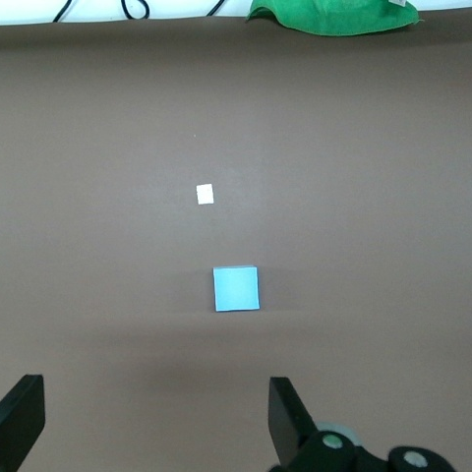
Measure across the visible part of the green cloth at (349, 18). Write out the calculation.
Real span ≈ 24.4 cm
Edges: (247, 18), (420, 18)
Span in the image = 420 - 247 = 173 px
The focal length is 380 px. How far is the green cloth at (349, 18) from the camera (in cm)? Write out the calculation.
Depth = focal length * real span / span in the image = 380 * 24.4 / 173 = 53.6 cm
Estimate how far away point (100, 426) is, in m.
0.60
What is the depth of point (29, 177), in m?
0.60
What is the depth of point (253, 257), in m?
0.58
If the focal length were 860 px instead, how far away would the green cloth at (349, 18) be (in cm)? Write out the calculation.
Depth = focal length * real span / span in the image = 860 * 24.4 / 173 = 121.3 cm
